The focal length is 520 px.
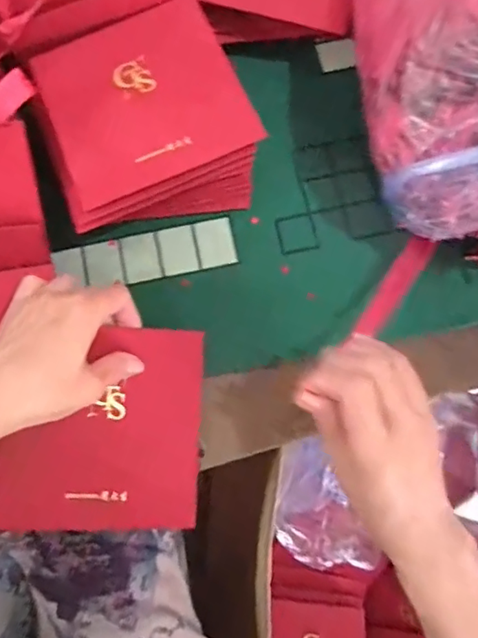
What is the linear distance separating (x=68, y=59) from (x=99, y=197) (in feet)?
0.404

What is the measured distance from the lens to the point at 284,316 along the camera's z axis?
0.420 m

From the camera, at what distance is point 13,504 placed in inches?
14.13

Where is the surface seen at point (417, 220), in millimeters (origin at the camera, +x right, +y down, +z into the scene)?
(130, -73, 390)

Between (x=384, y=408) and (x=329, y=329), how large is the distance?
0.119m

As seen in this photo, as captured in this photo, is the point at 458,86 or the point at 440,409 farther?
the point at 440,409

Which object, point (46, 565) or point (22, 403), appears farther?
point (46, 565)

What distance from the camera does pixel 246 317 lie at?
0.418 m

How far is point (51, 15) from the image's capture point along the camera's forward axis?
0.357 meters

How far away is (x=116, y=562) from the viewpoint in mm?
429

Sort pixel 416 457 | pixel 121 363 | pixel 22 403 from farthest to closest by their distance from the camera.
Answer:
1. pixel 121 363
2. pixel 416 457
3. pixel 22 403

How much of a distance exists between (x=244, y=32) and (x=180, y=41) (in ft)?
0.216

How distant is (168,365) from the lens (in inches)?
15.66

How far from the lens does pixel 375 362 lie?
1.051 feet

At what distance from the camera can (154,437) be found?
392 millimetres

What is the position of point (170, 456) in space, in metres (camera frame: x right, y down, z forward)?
(-0.051, 0.099, 0.393)

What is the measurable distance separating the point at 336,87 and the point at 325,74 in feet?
0.054

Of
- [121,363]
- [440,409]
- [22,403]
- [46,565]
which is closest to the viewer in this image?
[22,403]

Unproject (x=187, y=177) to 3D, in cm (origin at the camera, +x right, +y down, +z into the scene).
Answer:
(-3.7, -10.3, 36.8)

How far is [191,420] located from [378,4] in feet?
1.086

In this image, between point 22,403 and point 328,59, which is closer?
point 22,403

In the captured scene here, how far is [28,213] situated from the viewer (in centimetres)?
36.7

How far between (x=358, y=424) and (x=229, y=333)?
0.135 m
